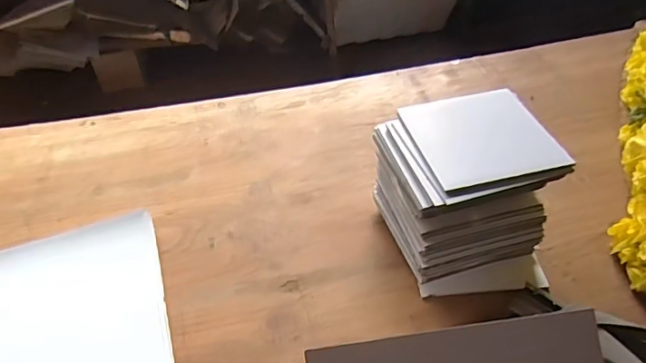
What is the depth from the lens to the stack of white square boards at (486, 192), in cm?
65.3
